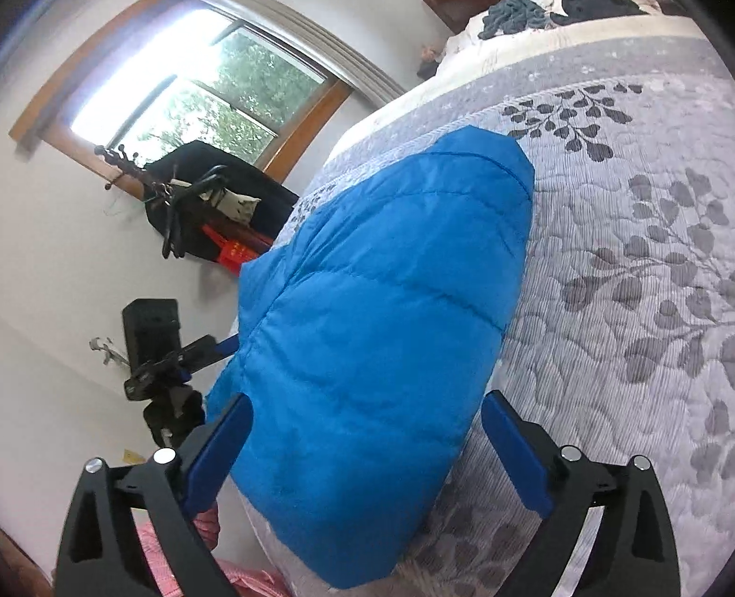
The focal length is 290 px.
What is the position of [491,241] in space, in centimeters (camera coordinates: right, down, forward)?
(7.4, -3.5, 16.1)

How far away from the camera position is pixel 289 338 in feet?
0.629

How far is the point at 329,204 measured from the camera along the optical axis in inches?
9.77

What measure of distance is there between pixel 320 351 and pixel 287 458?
0.069 metres

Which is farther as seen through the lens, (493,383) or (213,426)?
(493,383)

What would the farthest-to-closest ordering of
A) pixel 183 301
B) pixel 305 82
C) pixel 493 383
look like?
pixel 305 82
pixel 183 301
pixel 493 383

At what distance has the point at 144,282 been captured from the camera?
1.161 meters

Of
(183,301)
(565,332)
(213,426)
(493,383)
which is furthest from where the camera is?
(183,301)

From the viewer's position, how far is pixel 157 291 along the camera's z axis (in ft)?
3.966

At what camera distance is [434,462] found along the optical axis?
13.1cm

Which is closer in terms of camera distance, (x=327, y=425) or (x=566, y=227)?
(x=327, y=425)

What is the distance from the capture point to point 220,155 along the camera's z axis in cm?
107.6

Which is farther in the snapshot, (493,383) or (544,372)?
(493,383)

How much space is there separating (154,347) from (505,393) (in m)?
0.350

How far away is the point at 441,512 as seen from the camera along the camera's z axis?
149 mm

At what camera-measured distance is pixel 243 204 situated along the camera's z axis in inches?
45.19

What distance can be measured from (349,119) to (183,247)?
1.405 meters

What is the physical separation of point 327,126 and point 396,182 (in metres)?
1.849

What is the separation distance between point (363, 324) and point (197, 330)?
59.10 inches

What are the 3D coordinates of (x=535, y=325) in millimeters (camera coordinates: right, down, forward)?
(108, 17, 163)

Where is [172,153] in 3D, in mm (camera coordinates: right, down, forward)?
(-898, -684, 996)

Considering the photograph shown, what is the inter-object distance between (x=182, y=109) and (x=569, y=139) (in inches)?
77.27

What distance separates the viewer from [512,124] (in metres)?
0.272
